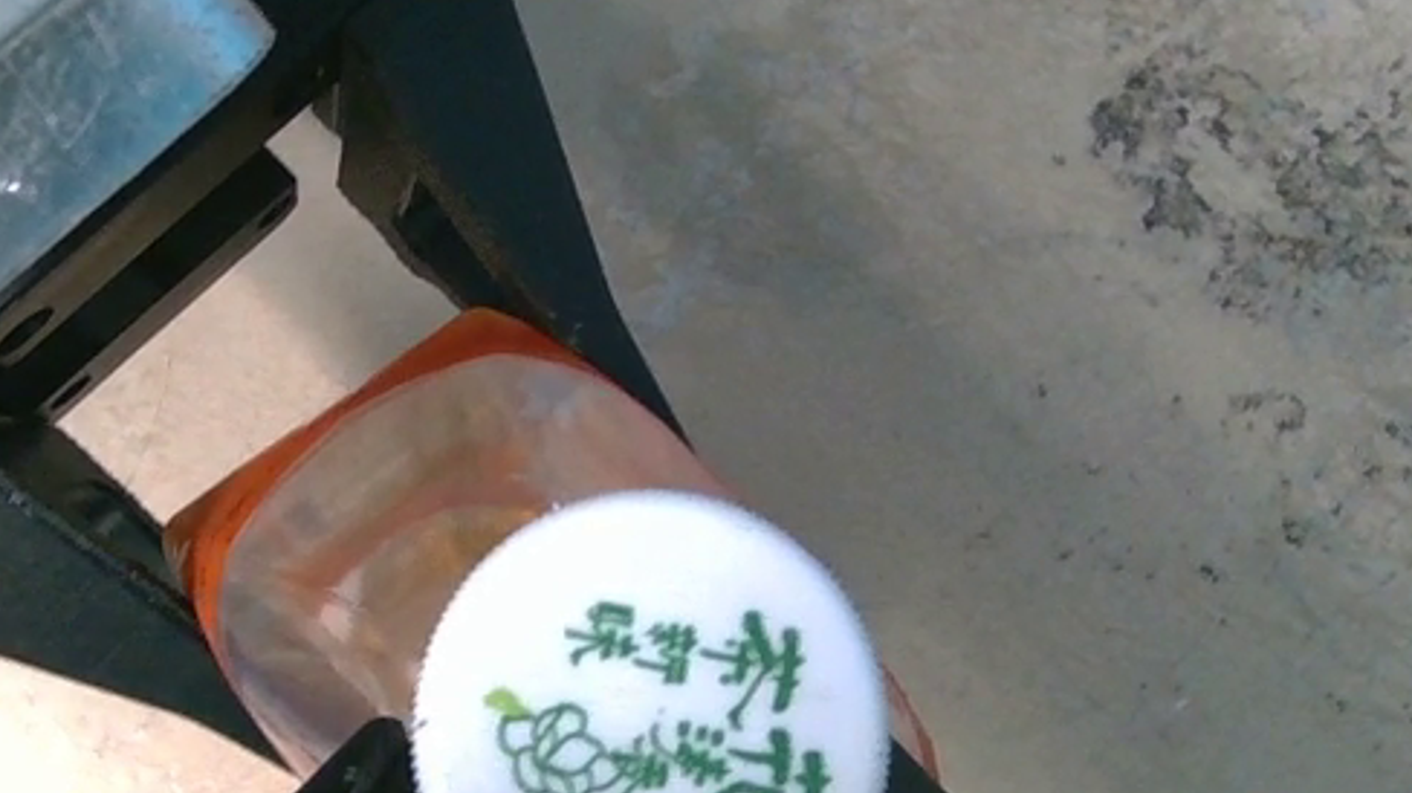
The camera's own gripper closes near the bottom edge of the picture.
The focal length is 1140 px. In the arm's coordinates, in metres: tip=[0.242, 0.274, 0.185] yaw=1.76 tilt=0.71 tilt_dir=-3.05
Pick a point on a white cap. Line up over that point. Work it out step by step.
White cap: at (652, 701)
Spot straight below the gripper: (616, 776)
Error right in the picture ≈ -0.001 m
Error up in the picture ≈ 0.007 m
Picture right, in the arm's axes = (cos(yaw), sin(yaw)) = (cos(1.76), sin(1.76)) = (-0.188, 0.982)
Picture up, in the arm's axes = (-sin(yaw), cos(yaw)) = (-0.982, -0.188)
Move = error right × picture right + error up × picture up = -0.001 × (-0.188, 0.982) + 0.007 × (-0.982, -0.188) = (-0.007, -0.002) m
Goal = tip + move = (0.242, 0.274) + (-0.007, -0.002) = (0.235, 0.272) m
Distance to move = √((-0.007)² + (-0.002)²) = 0.007 m
Lined up to begin with (within 0.02 m)? 0.007 < 0.02, so yes
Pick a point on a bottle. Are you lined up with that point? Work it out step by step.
Bottle: at (467, 505)
Spot straight below the gripper: (616, 776)
Error right in the picture ≈ -0.014 m
Error up in the picture ≈ 0.026 m
Picture right, in the arm's axes = (cos(yaw), sin(yaw)) = (cos(1.76), sin(1.76)) = (-0.188, 0.982)
Picture up, in the arm's axes = (-sin(yaw), cos(yaw)) = (-0.982, -0.188)
Move = error right × picture right + error up × picture up = -0.014 × (-0.188, 0.982) + 0.026 × (-0.982, -0.188) = (-0.023, -0.019) m
Goal = tip + move = (0.242, 0.274) + (-0.023, -0.019) = (0.219, 0.255) m
Distance to move = √((-0.023)² + (-0.019)²) = 0.030 m
Lined up (within 0.02 m)? 0.030 ≥ 0.02, so no
